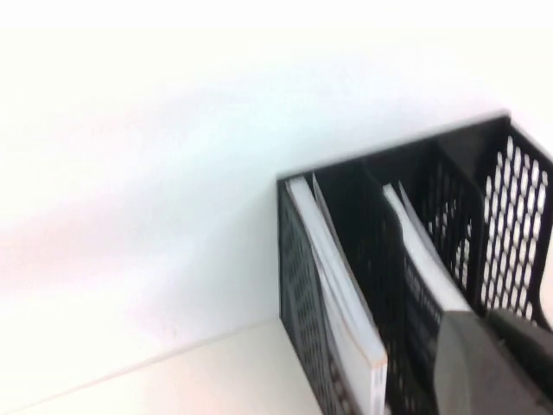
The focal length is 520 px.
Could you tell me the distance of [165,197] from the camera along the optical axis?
499mm

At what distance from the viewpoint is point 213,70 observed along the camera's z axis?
43.2 centimetres

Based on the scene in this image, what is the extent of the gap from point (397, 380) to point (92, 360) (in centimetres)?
35.2

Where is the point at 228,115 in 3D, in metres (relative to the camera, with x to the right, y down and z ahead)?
(-0.040, -0.088, 0.464)

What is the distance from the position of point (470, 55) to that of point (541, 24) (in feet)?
0.27

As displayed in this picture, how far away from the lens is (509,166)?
596 mm

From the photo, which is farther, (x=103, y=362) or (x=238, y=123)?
(x=103, y=362)

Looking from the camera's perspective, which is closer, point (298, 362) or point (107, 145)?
point (107, 145)

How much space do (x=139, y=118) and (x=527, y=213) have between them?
0.43 meters

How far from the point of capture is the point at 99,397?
0.64 meters

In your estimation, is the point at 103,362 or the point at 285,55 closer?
the point at 285,55

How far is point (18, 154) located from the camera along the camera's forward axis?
41.9cm

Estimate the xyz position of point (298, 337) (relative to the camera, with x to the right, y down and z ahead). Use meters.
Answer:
(0.030, 0.148, 0.628)

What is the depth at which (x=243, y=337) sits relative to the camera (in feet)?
2.27

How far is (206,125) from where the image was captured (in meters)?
0.46

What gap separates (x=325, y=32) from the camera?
17.53 inches

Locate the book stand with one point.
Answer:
[298, 260]

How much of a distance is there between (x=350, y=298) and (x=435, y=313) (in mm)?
94
